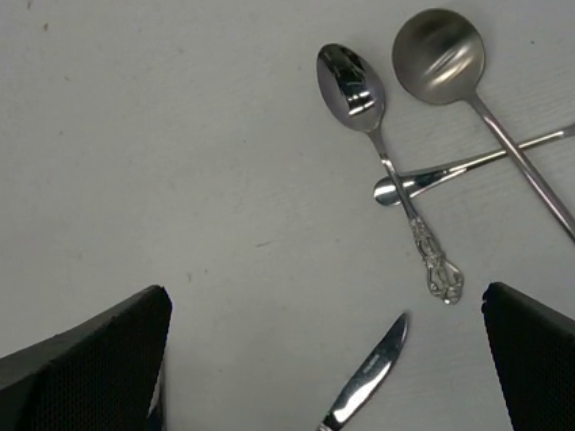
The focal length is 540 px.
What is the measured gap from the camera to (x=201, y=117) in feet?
1.218

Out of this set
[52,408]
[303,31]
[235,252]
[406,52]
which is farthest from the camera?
[235,252]

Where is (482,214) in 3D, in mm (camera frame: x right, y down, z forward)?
(109, 0, 291)

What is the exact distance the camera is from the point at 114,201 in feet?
1.333

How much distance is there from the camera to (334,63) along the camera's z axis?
0.990ft

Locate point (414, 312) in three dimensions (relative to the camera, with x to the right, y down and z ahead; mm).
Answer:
(75, 57, 309)

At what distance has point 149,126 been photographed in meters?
0.391

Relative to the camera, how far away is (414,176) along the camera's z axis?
1.005ft

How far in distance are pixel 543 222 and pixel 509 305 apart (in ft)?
0.573

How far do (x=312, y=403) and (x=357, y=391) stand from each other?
3.3cm

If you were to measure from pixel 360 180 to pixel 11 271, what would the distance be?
12.20 inches

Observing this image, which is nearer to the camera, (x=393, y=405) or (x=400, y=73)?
(x=400, y=73)

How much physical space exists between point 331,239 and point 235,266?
0.072m

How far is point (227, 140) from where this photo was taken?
363 mm

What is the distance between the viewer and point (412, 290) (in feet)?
1.013

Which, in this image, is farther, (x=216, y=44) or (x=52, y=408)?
(x=216, y=44)

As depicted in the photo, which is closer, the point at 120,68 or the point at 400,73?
the point at 400,73

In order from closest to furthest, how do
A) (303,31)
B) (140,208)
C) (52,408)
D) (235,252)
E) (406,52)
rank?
(52,408) → (406,52) → (303,31) → (235,252) → (140,208)

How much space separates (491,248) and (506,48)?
0.111 metres

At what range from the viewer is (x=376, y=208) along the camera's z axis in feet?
1.042

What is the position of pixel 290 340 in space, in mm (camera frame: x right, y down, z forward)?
(3, 81, 345)

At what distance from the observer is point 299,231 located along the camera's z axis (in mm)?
341
